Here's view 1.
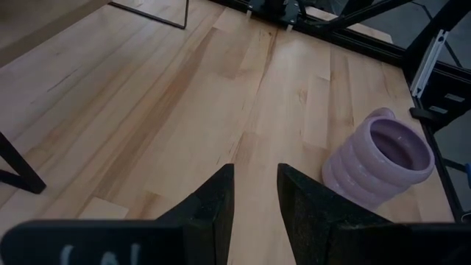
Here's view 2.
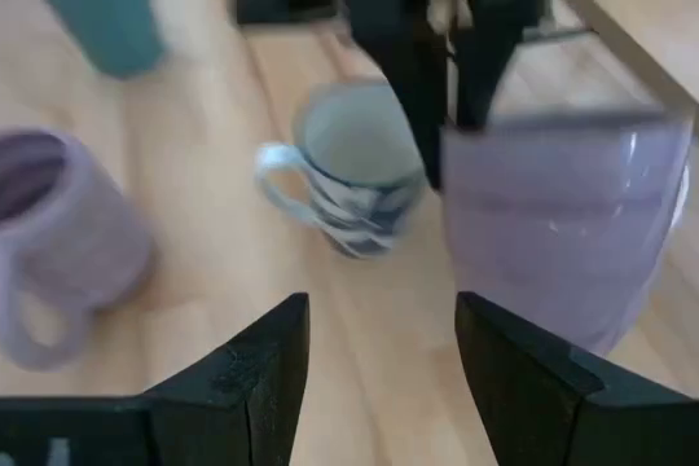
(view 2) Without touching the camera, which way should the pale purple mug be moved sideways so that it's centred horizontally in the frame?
right

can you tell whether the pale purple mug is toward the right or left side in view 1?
right

